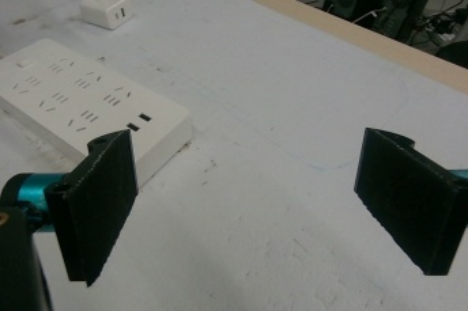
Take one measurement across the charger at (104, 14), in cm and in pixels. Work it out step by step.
Actual size ≈ 6.6 cm
Endpoints: (82, 14), (131, 14)
Apparent size = 131 - 82 = 49 px
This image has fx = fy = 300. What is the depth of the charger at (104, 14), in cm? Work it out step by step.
Distance = focal length * actual size / apparent size = 300 * 6.6 / 49 = 40.4 cm
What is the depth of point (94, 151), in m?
0.09
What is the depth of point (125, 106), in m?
0.26
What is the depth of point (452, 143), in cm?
26.6
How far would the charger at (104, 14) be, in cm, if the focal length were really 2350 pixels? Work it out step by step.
Distance = focal length * actual size / apparent size = 2350 * 6.6 / 49 = 316.5 cm
